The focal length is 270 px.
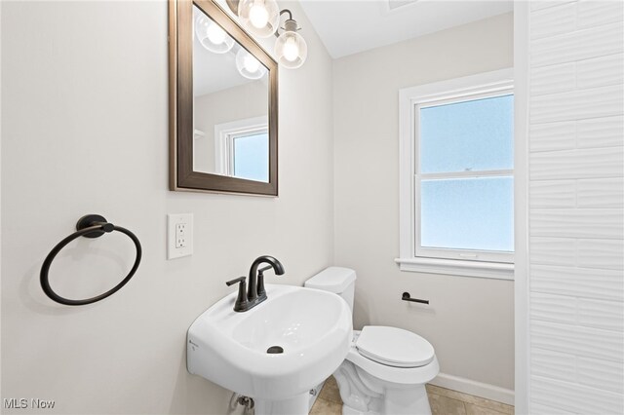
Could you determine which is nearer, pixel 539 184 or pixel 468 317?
pixel 539 184

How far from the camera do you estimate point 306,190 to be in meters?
1.61

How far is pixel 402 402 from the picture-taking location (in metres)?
1.33

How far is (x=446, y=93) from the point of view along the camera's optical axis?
1.73m

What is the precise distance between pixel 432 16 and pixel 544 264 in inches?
61.7

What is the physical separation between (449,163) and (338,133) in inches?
31.7

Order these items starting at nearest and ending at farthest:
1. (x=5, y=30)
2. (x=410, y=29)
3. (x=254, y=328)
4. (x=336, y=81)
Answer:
1. (x=5, y=30)
2. (x=254, y=328)
3. (x=410, y=29)
4. (x=336, y=81)

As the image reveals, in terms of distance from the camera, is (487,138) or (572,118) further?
(487,138)

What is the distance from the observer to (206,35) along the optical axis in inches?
33.9

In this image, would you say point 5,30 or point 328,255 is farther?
point 328,255

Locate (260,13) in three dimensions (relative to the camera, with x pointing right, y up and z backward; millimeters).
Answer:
(-174, 662, -909)

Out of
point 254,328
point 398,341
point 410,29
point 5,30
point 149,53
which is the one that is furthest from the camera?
point 410,29

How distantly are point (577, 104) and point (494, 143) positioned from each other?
3.20 ft

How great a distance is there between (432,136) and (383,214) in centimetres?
63

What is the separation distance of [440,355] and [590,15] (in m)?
1.80

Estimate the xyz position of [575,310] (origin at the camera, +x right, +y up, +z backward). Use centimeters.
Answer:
(77, -30, -78)

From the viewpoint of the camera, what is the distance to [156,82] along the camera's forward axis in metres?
0.71

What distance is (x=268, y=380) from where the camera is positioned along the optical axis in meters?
0.64

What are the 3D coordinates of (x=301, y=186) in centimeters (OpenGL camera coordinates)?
(-6, 12, -154)

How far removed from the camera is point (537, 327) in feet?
2.68

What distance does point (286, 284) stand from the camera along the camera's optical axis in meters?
1.35

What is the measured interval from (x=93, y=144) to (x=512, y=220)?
1.99 m

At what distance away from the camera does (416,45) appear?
5.95 feet
